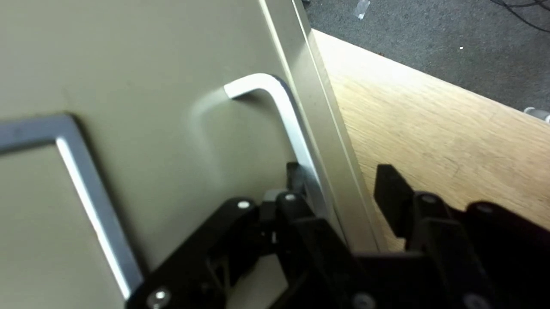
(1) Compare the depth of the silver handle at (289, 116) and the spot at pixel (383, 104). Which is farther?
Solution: I think the spot at pixel (383, 104).
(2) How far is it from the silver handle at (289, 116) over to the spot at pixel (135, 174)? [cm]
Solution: That's roughly 7.6 centimeters.
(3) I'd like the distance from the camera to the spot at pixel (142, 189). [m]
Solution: That's 0.105 meters.
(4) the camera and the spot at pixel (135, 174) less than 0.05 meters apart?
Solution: No.
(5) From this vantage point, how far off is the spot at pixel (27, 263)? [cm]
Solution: It's roughly 7.6 centimeters from the lens.
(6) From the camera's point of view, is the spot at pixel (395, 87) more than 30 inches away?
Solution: No.
